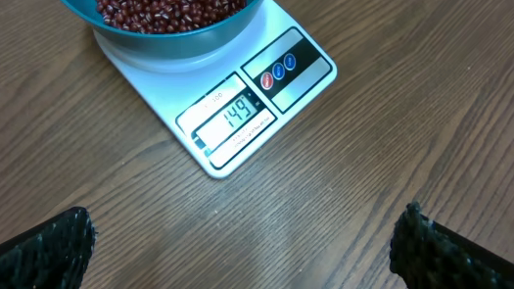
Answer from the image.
Question: From the fingertips, how far forward (along the gripper axis) is the display located at (238, 112)?
[A] 17.1 centimeters
[B] 35.3 centimeters
Answer: [A]

Question: Relative to the hand, does the white scale located at (226, 94) fall on the left or right?
[A] right
[B] left
Answer: [B]

Question: If we only count the gripper's forward direction, how far is the white scale located at (226, 94) from the fingertips?
[A] 2.5 centimeters
[B] 4.8 centimeters
[C] 9.3 centimeters
[D] 18.0 centimeters
Answer: [D]

Question: In which direction and by how much should the end effector translate sideways to align with the display located at (238, 112)? Measure in cm.
Answer: 0.9 centimeters left.

